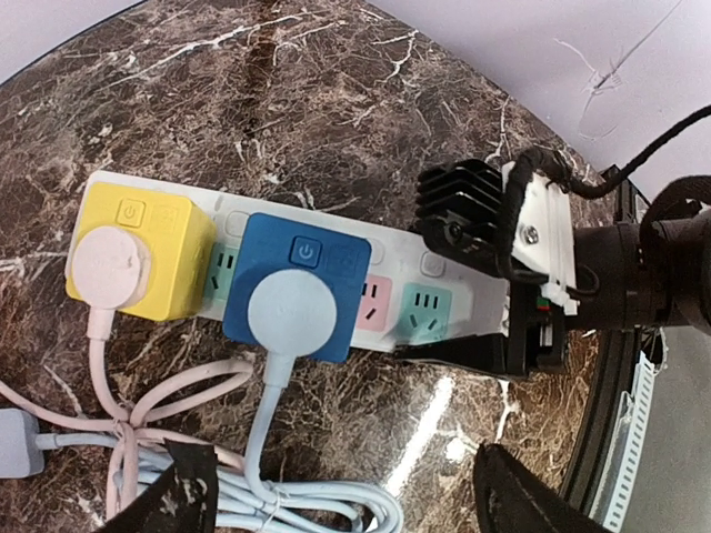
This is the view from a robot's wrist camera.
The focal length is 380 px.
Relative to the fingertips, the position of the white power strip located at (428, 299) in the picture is higher.
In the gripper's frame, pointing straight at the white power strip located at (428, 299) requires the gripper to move down.
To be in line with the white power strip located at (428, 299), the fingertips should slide 4.9 centimetres right.
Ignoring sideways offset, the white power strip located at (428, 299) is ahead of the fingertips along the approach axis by 14.7 centimetres.
